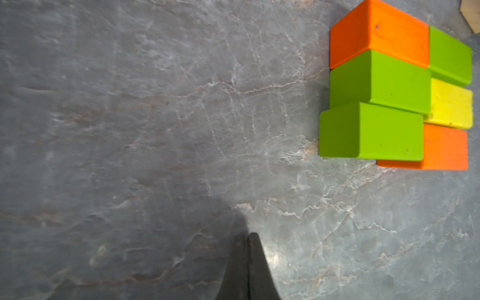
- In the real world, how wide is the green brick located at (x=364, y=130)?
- 29 millimeters.
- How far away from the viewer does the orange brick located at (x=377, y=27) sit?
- 99 millimeters.
